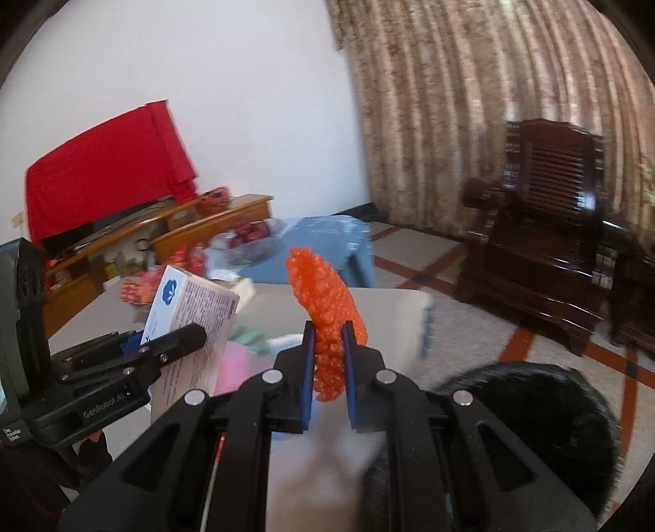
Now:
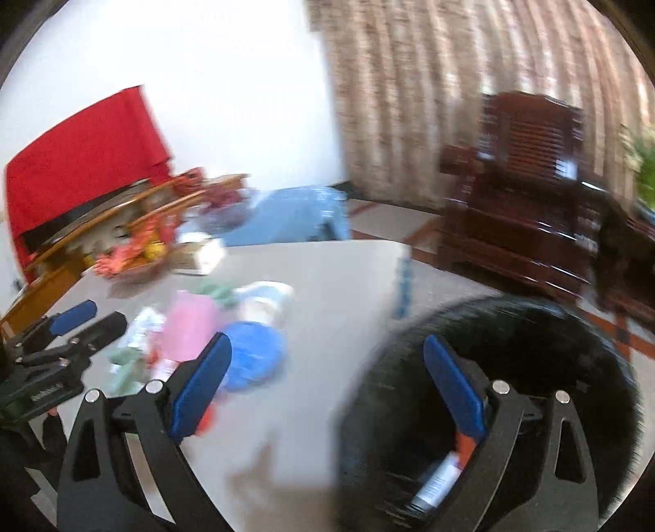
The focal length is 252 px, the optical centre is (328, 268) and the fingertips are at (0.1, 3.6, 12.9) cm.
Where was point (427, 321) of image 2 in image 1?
[445, 386]
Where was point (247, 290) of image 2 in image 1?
[279, 341]
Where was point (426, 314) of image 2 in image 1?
[445, 380]
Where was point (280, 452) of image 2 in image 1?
[309, 491]
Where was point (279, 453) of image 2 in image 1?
[307, 492]
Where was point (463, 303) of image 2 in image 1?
[478, 368]
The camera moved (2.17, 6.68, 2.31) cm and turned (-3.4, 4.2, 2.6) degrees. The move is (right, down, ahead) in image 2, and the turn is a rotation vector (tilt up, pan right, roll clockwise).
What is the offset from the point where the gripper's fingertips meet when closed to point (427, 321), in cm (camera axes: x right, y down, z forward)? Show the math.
In image 1: (445, 386)
Lens distortion: too large to triangulate
Estimated depth ~ 25.6 cm
Right of the camera ~ 10.8 cm
Down from the camera ~ 5.8 cm
Offset = (right, down, depth) - fingertips = (10.8, 5.8, 25.6) - (0.1, 3.6, 12.9) = (10.7, 2.2, 12.7) cm
Between the fingers? no
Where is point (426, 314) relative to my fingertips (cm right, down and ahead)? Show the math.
In image 1: (445, 380)
Lens distortion: too large to triangulate
Estimated depth ~ 26.7 cm
Right of the camera ~ 11.1 cm
Down from the camera ~ 5.3 cm
Offset = (right, down, depth) - fingertips = (11.1, 5.3, 26.7) - (0.1, 3.6, 12.9) = (11.0, 1.7, 13.8) cm
Between the fingers? no
